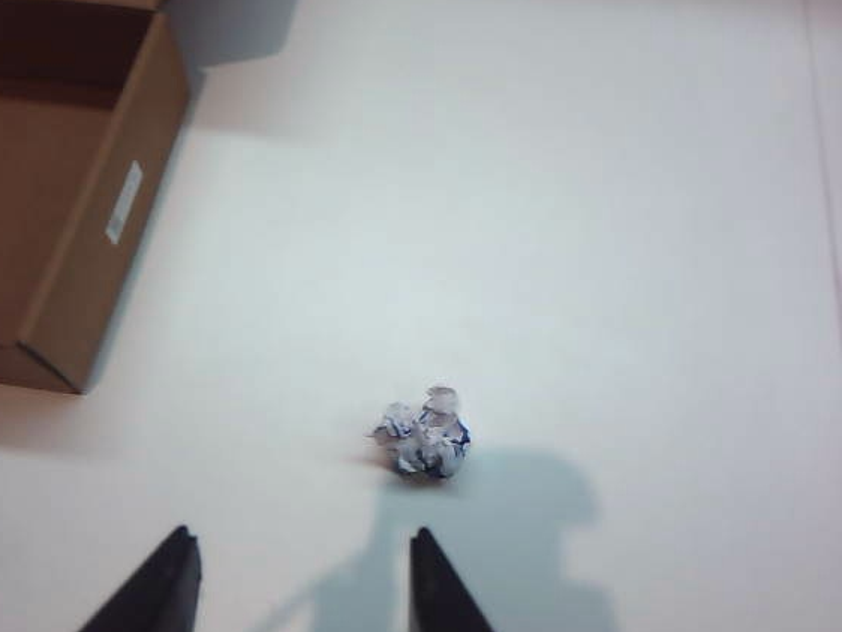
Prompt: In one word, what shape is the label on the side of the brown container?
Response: Rectangular

Prompt: Compared with the jaws, is the box at (18, 158) on the left or the right?
Response: Left.

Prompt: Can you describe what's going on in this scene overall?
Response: A crumpled white and blue wad, which looks like paper, sits on a plain white surface. An open brown cardboard box with a pale label on its side is partly visible at the upper left. Two dark gripper fingers reach in from the bottom edge, and a soft shadow falls near the wad.

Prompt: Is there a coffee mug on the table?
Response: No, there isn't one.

